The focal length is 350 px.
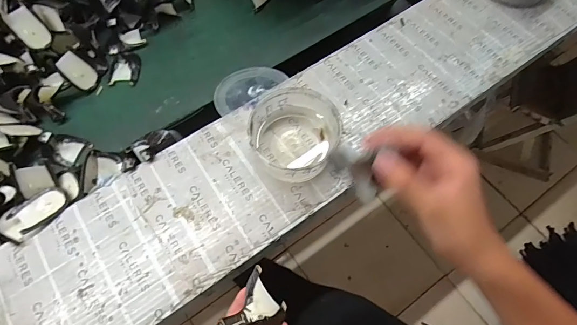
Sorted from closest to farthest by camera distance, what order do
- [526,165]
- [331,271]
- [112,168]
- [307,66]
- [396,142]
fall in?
[396,142], [112,168], [307,66], [331,271], [526,165]

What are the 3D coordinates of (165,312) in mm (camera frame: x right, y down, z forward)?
(-145, 176, 410)

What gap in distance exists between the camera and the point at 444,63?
0.559m

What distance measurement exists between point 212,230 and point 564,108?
1.336 m

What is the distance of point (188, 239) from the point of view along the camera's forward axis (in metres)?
0.442

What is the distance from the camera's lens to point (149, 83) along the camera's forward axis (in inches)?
22.35

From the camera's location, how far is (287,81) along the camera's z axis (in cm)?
54.9

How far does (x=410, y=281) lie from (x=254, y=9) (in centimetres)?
95.3

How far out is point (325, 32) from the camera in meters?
0.616

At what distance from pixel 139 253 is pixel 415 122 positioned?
1.382 feet

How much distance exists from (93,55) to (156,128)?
7.43 inches

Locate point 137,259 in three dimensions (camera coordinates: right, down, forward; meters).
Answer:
(-0.187, 0.120, 0.432)

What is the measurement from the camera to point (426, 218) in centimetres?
30.0

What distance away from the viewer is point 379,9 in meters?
0.646

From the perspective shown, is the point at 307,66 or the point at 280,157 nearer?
the point at 280,157

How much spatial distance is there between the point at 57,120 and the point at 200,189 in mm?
263

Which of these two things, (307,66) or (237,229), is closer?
(237,229)

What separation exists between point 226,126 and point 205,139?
0.036 m

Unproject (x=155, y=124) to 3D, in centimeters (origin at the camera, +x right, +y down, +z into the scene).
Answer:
(-20.4, -5.8, 53.6)

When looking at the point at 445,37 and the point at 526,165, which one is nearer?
the point at 445,37

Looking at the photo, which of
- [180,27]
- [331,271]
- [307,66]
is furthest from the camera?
[331,271]

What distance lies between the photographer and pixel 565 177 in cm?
148.1

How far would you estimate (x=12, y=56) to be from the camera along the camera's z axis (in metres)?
0.530
